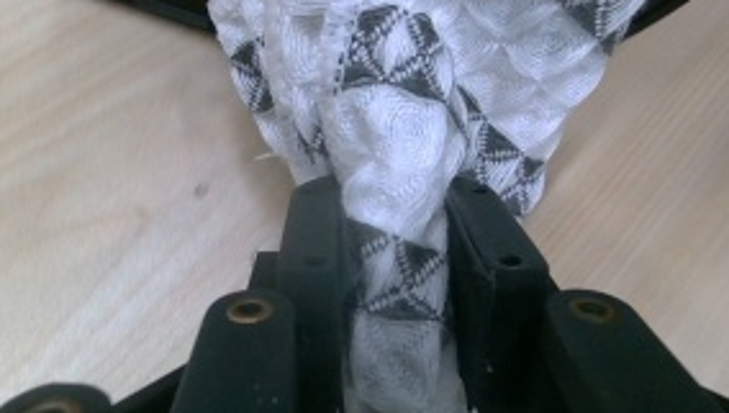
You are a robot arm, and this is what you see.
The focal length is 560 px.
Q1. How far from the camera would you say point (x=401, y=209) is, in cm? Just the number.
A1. 8

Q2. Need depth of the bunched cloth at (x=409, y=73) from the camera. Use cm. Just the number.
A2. 8

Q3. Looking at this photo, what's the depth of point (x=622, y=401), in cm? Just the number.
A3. 6

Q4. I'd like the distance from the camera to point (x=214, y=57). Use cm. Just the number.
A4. 15

